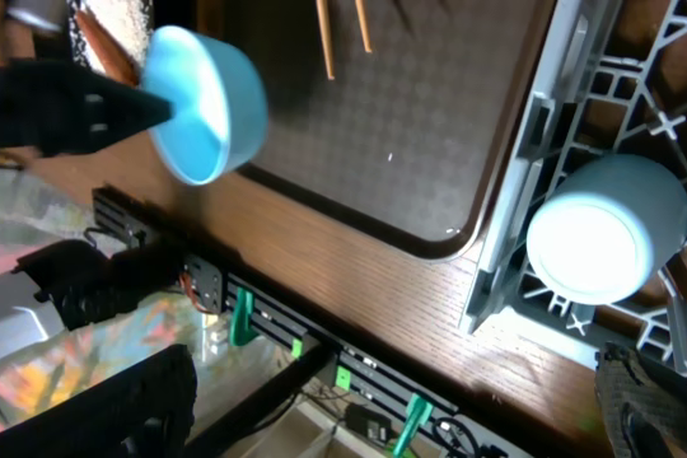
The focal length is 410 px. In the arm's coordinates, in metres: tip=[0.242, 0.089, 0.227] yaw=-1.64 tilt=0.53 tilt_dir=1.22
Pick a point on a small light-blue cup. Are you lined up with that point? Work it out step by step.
Small light-blue cup: at (214, 82)
Going straight down, the gripper lands at: (522, 228)
Offset right in the image ≈ -0.218 m
Offset up in the image ≈ 0.076 m
Image right, in the arm's axes = (cos(yaw), sin(yaw)) = (cos(-1.64), sin(-1.64)) = (-0.069, -0.998)
Image up, in the arm's axes = (-sin(yaw), cos(yaw)) = (0.998, -0.069)
Move = offset right × image right + offset up × image up = -0.218 × (-0.069, -0.998) + 0.076 × (0.998, -0.069) = (0.091, 0.212) m
Goal = tip + move = (0.242, 0.089) + (0.091, 0.212) = (0.333, 0.301) m
Length of the move = √(0.091² + 0.212²) = 0.231 m
Lined up (within 0.02 m)? 0.231 ≥ 0.02, so no
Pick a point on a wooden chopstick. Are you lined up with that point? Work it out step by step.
Wooden chopstick: at (330, 70)
Going straight down, the gripper lands at: (522, 228)
Offset right in the image ≈ -0.140 m
Offset up in the image ≈ 0.083 m
Image right, in the arm's axes = (cos(yaw), sin(yaw)) = (cos(-1.64), sin(-1.64)) = (-0.069, -0.998)
Image up, in the arm's axes = (-sin(yaw), cos(yaw)) = (0.998, -0.069)
Move = offset right × image right + offset up × image up = -0.140 × (-0.069, -0.998) + 0.083 × (0.998, -0.069) = (0.092, 0.134) m
Goal = tip + move = (0.242, 0.089) + (0.092, 0.134) = (0.334, 0.223) m
Length of the move = √(0.092² + 0.134²) = 0.163 m
Lined up (within 0.02 m)? 0.163 ≥ 0.02, so no
